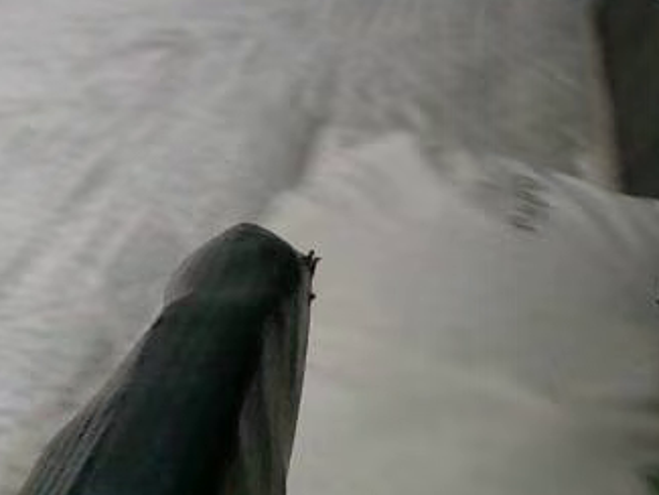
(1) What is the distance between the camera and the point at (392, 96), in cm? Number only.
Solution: 95.0
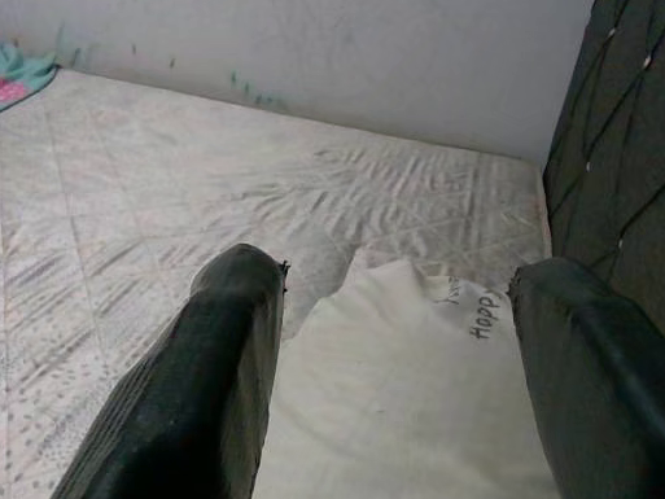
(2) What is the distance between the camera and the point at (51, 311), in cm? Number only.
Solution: 68.4
